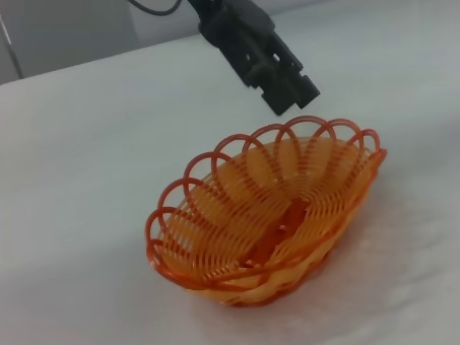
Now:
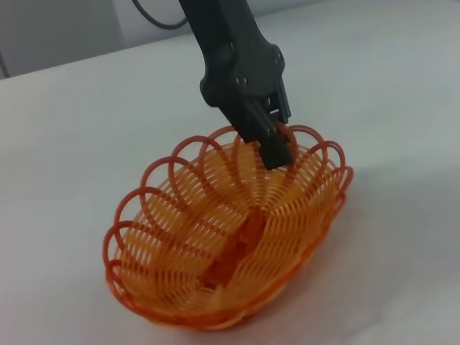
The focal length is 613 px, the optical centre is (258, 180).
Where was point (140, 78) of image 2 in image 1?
[157, 75]
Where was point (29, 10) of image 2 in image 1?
[45, 13]
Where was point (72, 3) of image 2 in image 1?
[87, 5]
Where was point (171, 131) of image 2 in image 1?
[192, 123]
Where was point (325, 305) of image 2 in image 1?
[360, 279]
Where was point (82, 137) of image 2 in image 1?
[103, 130]
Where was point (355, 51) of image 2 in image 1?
[372, 45]
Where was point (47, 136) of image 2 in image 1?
[68, 130]
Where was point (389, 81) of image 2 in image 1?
[408, 72]
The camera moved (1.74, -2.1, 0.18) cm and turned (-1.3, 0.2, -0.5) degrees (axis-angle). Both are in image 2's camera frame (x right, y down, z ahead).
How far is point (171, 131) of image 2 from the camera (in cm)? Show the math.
Same point in image 1: (192, 123)
Lens distortion: small
Corrected for the turn = (192, 123) rotated by (1.3, -0.2, 0.5) degrees = (190, 108)
Parallax in y = 108 - 131 = -23 px
Pixels from centre = 108 - 180 = -72 px
Depth = (focal length · move down - pixels from centre · move ahead) / parallax = (613 · (-2.1) - (-72) · 0.18) / (-23) = (-1287.3 - (-12.96)) / (-23) = -1274.34 / (-23) = 55.4 cm
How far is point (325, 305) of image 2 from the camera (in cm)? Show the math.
Same point in image 1: (360, 279)
Lens distortion: small
Corrected for the turn = (360, 279) rotated by (1.3, -0.2, 0.5) degrees = (357, 266)
Parallax in y = 266 - 305 = -39 px
Pixels from centre = 266 - 180 = 86 px
Depth = (focal length · move down - pixels from centre · move ahead) / parallax = (613 · (-2.1) - 86 · 0.18) / (-39) = (-1287.3 - 15.48) / (-39) = -1302.78 / (-39) = 33.4 cm
